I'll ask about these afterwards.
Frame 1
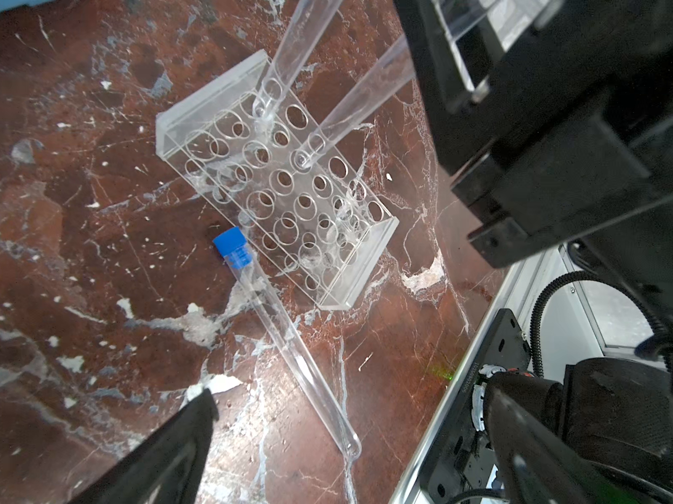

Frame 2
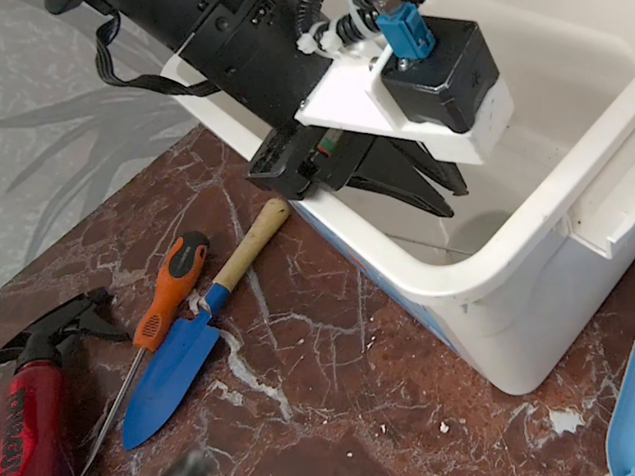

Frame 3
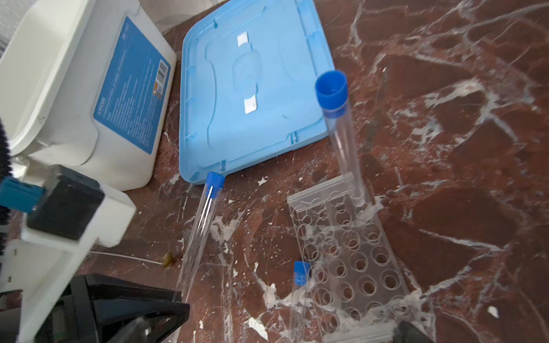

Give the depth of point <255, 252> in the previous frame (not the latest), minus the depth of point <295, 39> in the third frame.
14.3 centimetres

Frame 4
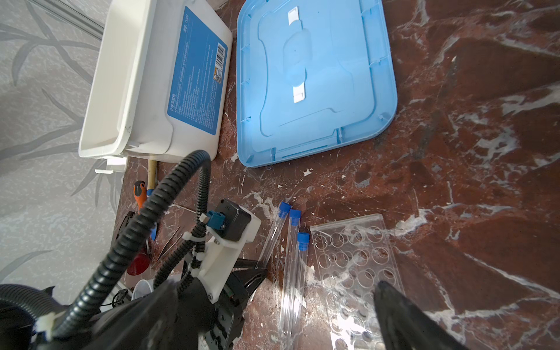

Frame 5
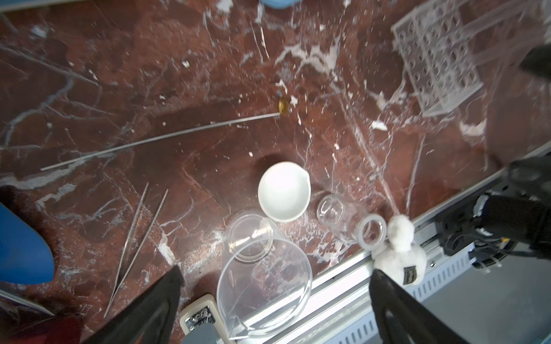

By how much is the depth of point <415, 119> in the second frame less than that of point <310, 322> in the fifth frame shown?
6.3 centimetres

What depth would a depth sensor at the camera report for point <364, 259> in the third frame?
23.5 centimetres

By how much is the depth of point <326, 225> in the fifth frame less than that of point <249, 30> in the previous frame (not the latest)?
15.1 centimetres

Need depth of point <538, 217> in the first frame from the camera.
7.1 centimetres

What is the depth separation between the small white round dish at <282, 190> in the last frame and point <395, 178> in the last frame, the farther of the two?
5.8 centimetres

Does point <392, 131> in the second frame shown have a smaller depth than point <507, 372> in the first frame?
yes

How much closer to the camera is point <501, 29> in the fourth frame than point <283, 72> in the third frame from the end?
18.1 centimetres

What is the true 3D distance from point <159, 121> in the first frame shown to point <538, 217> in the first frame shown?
18.2 centimetres

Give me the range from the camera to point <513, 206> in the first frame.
7.4 centimetres

